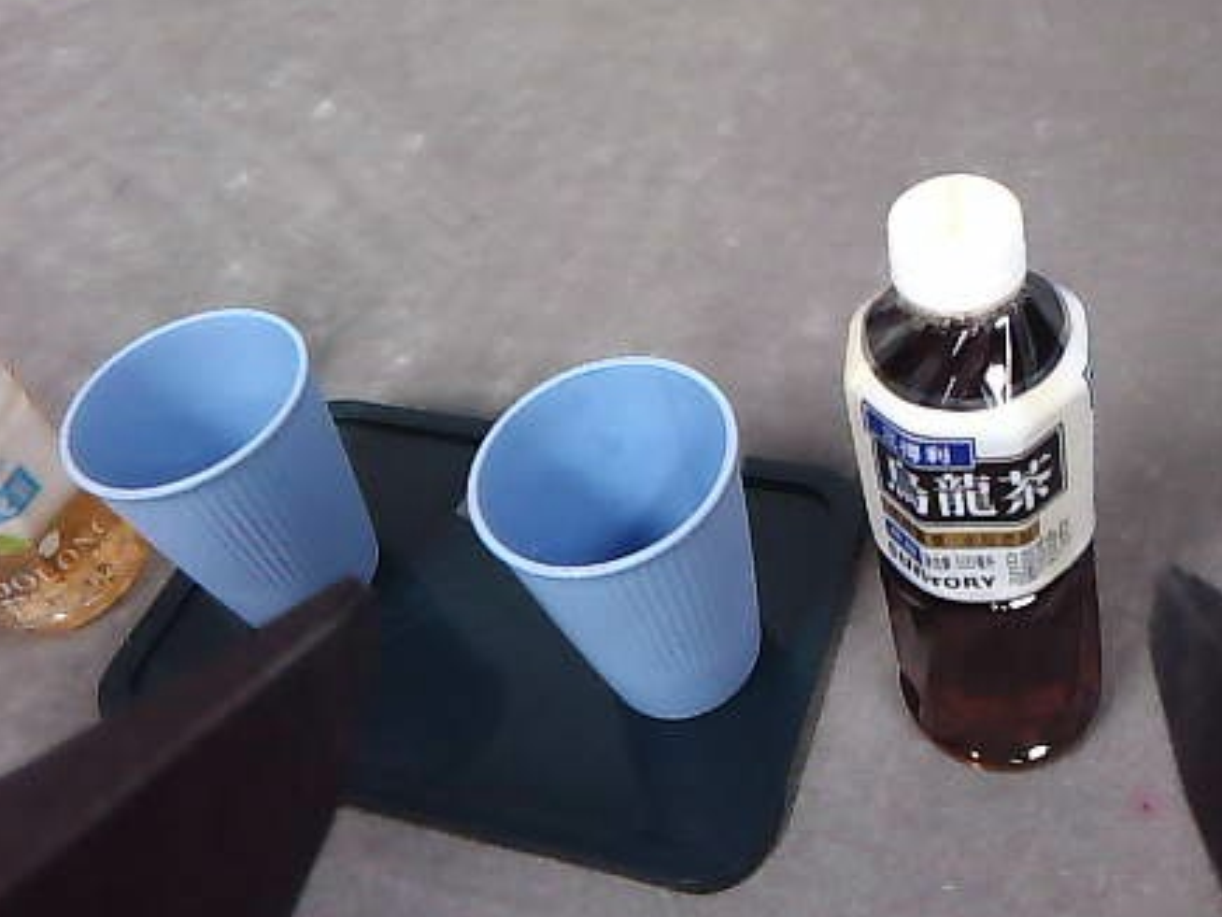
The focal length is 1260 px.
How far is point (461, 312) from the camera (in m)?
0.593
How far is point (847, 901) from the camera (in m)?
0.381
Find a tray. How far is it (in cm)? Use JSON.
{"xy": [494, 736], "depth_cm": 43.3}
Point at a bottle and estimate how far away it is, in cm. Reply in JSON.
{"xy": [968, 357], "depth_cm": 28.7}
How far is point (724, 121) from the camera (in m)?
0.661
